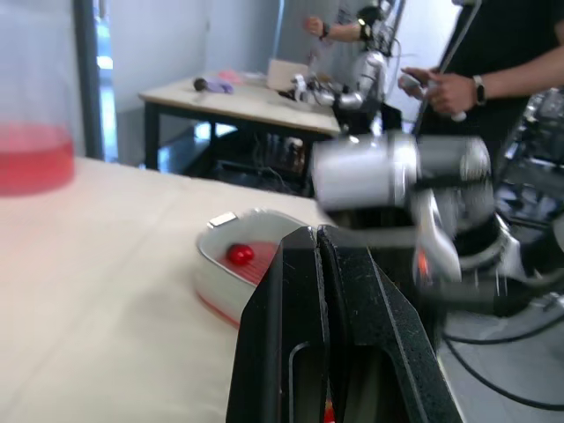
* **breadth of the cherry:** 1.4 inches
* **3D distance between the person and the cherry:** 35.2 inches
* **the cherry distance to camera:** 16.6 inches
